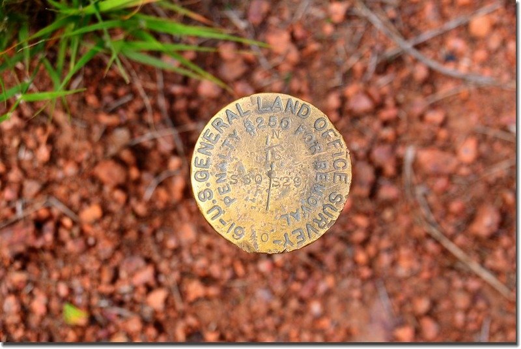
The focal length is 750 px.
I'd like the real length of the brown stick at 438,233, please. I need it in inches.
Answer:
About 3.5in
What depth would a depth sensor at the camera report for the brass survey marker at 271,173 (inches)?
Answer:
About 11.6in
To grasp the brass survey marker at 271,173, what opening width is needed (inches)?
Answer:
About 2.5in
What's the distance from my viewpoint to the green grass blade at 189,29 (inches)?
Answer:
About 13.7in
